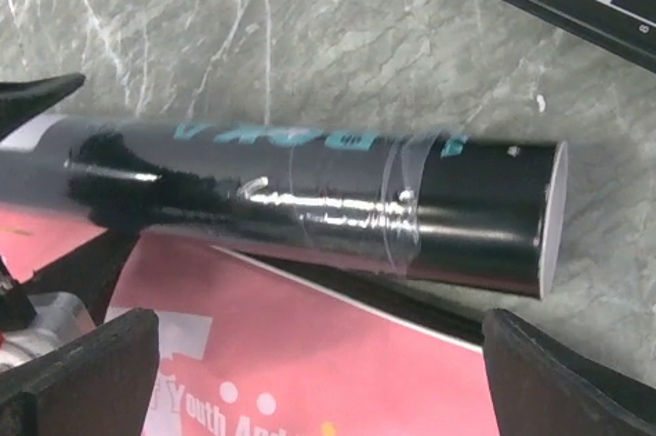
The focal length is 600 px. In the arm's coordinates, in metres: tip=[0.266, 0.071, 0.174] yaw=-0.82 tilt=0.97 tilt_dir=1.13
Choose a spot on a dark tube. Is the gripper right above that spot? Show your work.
Dark tube: pixel (424, 207)
Spot straight below the gripper: (457, 288)
Offset right in the picture ≈ -0.008 m
Offset up in the picture ≈ 0.033 m
Picture right, in the arm's axes = (cos(yaw), sin(yaw)) = (cos(-0.82), sin(-0.82)) = (0.682, -0.731)
Picture up, in the arm's axes = (-sin(yaw), cos(yaw)) = (0.731, 0.682)
Move = offset right * picture right + offset up * picture up = -0.008 * (0.682, -0.731) + 0.033 * (0.731, 0.682) = (0.019, 0.028) m
New position = tip + move = (0.266, 0.071) + (0.019, 0.028) = (0.285, 0.099) m
Distance to move = sqrt(0.019^2 + 0.028^2) = 0.034 m
Lined up (within 0.02 m)? 0.034 >= 0.02, so no
